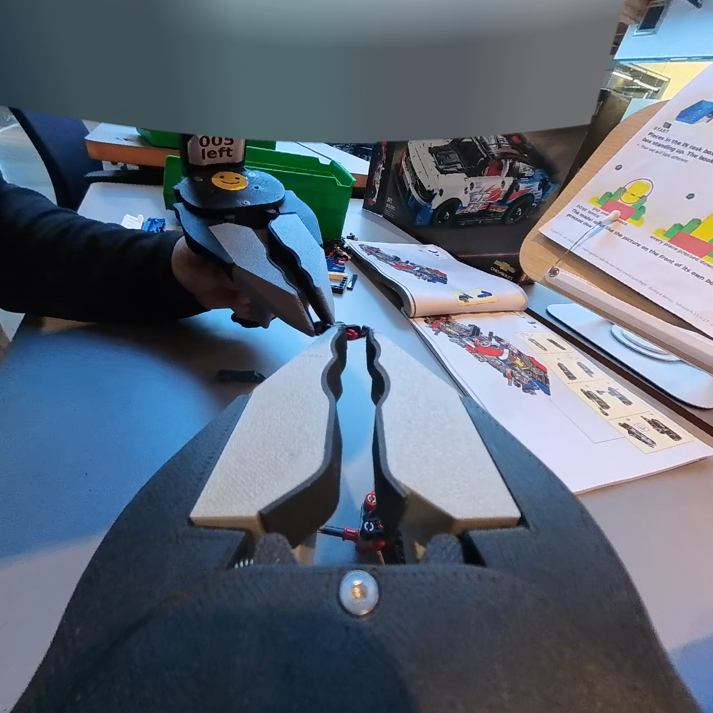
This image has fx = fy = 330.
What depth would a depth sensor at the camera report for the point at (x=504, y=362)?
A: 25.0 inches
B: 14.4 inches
B

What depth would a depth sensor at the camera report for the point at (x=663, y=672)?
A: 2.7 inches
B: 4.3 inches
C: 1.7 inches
C

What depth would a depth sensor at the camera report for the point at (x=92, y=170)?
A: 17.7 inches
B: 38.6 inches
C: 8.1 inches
B

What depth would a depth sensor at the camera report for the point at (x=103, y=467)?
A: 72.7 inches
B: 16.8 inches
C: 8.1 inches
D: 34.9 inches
C

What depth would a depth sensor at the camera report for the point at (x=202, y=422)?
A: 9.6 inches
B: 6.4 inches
A

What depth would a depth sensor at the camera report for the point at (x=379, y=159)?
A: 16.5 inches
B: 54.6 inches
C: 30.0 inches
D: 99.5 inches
C

